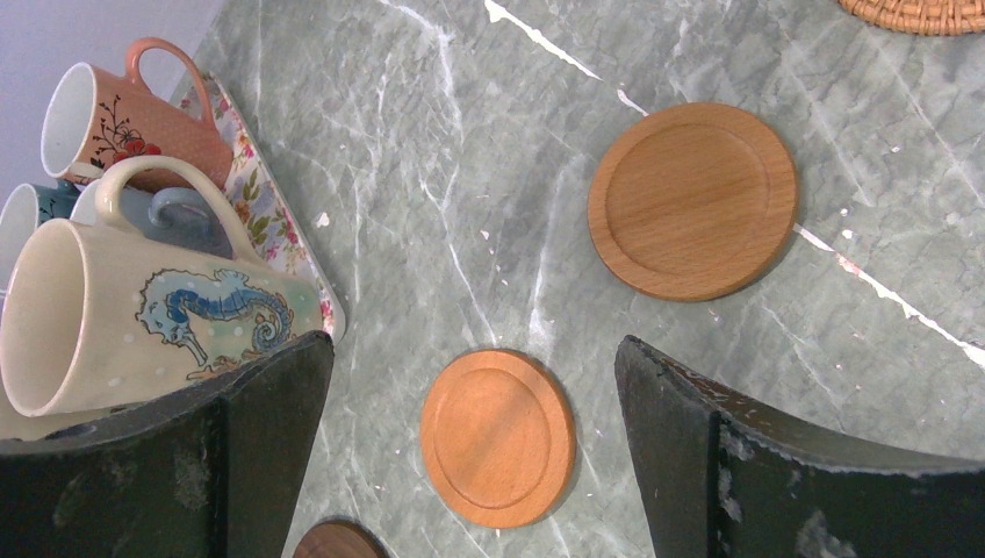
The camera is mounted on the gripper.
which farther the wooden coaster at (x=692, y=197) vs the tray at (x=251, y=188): the tray
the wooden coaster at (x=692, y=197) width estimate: 9 cm
